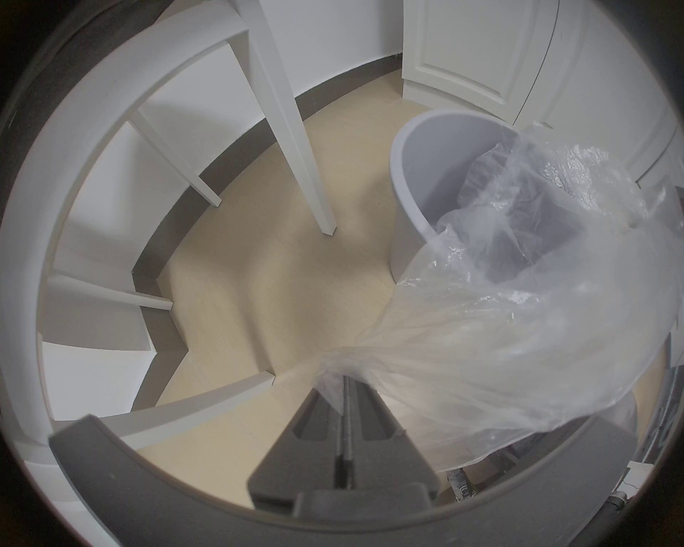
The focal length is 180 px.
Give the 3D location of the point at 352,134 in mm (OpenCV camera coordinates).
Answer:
(31, -421, 472)

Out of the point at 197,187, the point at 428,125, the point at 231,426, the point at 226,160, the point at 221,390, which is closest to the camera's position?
the point at 428,125

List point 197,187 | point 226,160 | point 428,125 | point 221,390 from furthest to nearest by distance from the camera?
1. point 226,160
2. point 197,187
3. point 221,390
4. point 428,125

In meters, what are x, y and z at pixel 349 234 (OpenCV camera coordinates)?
(0.016, -0.084, 0.380)

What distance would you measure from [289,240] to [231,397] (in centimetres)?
31.4

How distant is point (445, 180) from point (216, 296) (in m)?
0.520

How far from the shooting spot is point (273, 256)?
389mm

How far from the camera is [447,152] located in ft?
0.627

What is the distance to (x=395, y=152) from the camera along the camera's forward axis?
0.134 m

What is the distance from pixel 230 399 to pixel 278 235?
1.088 feet

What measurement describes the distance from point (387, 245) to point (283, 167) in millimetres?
375

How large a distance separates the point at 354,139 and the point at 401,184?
47.4 cm

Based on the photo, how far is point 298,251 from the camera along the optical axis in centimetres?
38.4

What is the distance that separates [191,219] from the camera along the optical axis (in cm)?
44.5

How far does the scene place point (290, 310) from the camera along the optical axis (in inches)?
13.85

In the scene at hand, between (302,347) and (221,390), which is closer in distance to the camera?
(221,390)

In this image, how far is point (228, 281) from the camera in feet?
1.277

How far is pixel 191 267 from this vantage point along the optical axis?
1.374 ft

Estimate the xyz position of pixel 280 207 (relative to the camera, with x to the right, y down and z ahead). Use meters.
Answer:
(-0.153, -0.165, 0.425)

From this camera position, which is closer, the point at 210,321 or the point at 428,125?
the point at 428,125

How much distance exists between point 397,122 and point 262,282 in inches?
24.36

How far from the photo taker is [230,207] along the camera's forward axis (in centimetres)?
45.5

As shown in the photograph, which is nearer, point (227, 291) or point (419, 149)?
point (419, 149)
